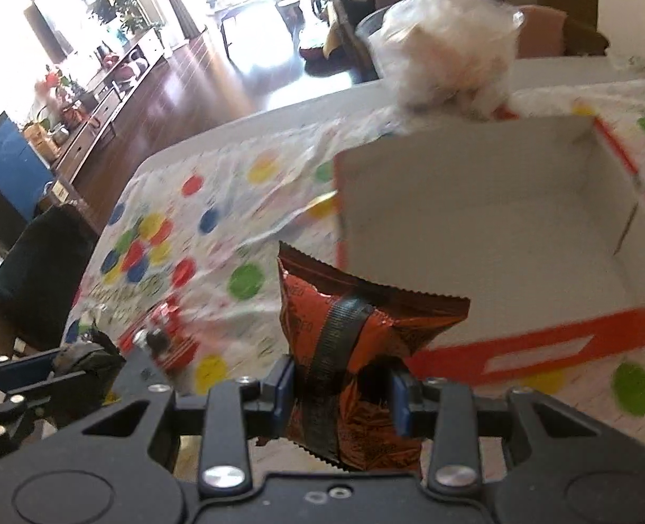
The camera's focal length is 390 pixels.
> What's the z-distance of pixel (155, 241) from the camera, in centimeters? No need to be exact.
I'd estimate 56 centimeters.
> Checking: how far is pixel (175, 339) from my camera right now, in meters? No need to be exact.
Roughly 0.40 meters from the viewpoint.
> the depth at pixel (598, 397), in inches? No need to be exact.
That's 10 inches.
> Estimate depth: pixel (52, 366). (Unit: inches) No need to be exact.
Looks like 7 inches.
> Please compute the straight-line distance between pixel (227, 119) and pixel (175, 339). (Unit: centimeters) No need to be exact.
approx 232 centimeters
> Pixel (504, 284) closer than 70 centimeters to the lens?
yes
